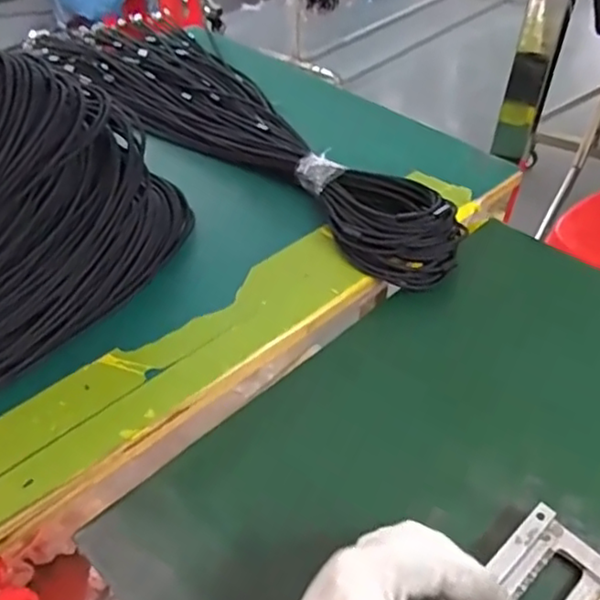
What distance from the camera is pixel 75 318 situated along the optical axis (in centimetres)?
51.1

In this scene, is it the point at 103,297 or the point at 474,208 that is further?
the point at 474,208

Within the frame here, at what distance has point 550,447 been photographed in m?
0.67

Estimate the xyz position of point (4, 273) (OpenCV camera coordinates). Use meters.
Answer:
(-0.215, -0.019, 0.466)

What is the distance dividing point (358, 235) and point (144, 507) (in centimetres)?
29.9

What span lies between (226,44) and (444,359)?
55.3 cm

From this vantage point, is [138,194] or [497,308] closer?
[138,194]

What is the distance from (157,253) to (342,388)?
239 mm

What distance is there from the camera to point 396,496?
689mm

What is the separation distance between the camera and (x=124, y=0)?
88.02 inches

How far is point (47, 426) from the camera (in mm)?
468

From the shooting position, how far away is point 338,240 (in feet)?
2.01

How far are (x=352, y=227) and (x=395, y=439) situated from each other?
0.24m

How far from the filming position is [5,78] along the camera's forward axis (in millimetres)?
450

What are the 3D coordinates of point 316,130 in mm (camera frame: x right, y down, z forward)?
(21, -207, 784)

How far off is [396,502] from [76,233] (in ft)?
1.41

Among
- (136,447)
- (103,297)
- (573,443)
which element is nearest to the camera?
(136,447)

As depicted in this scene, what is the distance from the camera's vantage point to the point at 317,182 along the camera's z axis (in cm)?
65.2

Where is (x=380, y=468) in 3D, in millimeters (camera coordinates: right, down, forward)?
(86, 179, 680)

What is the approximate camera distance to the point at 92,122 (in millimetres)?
485

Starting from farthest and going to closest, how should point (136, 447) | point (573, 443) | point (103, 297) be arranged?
point (573, 443) → point (103, 297) → point (136, 447)

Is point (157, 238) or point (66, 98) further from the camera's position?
point (157, 238)

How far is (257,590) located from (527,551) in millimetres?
175
